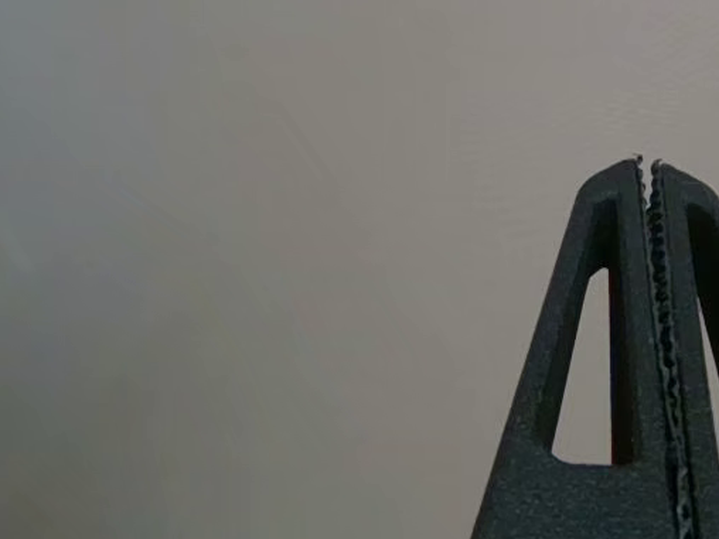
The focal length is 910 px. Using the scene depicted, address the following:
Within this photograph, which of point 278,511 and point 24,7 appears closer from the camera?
point 24,7

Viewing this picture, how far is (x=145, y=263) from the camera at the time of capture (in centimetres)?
63.5

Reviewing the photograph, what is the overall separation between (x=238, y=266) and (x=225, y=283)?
19 mm

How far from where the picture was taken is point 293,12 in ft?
1.619

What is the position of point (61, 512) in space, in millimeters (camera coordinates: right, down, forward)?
(-247, 208, 857)

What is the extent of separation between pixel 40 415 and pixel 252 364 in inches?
7.77

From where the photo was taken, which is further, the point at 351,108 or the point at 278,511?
the point at 278,511

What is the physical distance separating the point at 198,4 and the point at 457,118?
0.149m

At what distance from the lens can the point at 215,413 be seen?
2.354 feet

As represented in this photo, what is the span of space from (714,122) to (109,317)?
429 mm

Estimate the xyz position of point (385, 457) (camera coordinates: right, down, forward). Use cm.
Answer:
(2.3, 14.2, 70.4)

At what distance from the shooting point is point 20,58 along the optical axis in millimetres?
558

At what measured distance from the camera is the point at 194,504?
0.800 metres

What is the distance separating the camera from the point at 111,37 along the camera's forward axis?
53.4cm

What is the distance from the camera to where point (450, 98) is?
19.70 inches

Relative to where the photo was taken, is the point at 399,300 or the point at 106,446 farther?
the point at 106,446

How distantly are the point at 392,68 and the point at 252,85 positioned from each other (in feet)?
0.269

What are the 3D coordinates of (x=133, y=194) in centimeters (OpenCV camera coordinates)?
(-13.4, -4.7, 60.1)

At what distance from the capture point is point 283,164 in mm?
558

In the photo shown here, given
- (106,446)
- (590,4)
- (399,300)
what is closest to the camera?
(590,4)

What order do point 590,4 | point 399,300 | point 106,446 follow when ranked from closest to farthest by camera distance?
point 590,4 < point 399,300 < point 106,446

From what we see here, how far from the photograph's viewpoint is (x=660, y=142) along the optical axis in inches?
19.03

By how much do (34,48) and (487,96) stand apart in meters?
0.255
